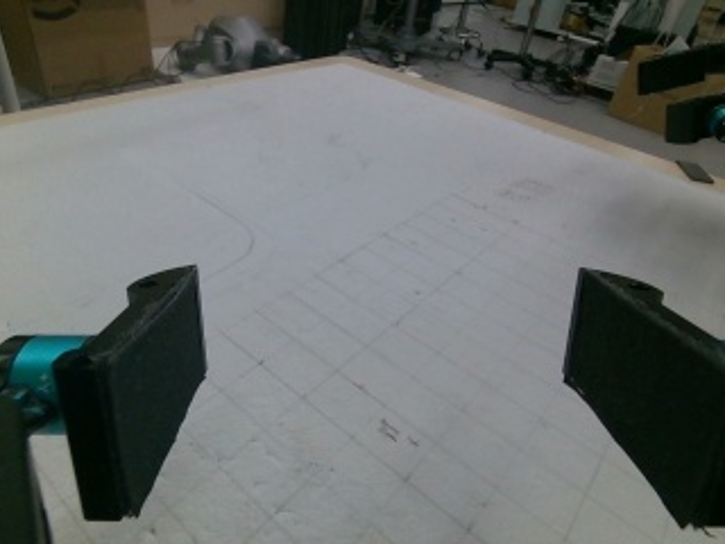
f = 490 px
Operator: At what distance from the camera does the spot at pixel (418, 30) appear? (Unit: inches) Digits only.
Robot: 137.0
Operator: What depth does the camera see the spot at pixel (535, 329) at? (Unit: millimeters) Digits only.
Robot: 238
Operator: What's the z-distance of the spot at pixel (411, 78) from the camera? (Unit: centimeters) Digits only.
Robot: 59.4
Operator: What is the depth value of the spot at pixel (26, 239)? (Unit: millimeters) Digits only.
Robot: 237
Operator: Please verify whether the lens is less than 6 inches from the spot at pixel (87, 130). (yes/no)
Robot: No.
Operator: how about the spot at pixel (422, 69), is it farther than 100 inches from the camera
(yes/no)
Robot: Yes.
